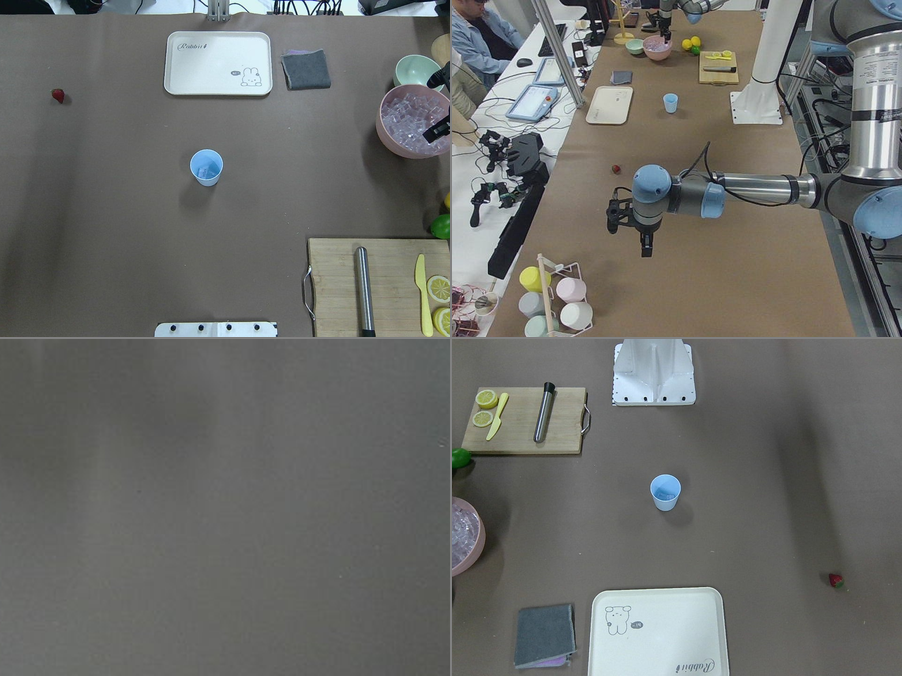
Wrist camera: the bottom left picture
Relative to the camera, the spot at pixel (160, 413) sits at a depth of 16 inches.
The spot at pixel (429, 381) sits 17 inches from the camera.
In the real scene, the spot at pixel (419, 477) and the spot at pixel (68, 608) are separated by 10 inches, point to point.
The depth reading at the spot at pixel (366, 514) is 17 inches.
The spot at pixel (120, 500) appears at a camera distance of 16 inches.
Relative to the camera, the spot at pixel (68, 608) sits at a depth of 16 inches.
